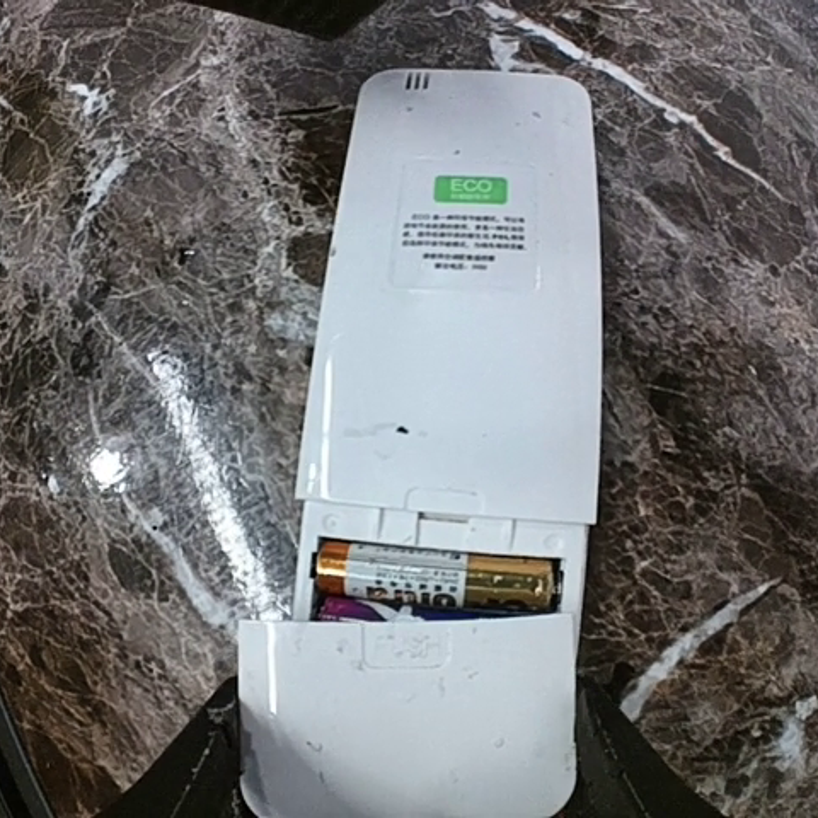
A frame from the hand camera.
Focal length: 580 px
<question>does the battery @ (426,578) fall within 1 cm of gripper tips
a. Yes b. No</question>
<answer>b</answer>
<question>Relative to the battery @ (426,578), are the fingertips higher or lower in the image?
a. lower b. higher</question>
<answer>a</answer>
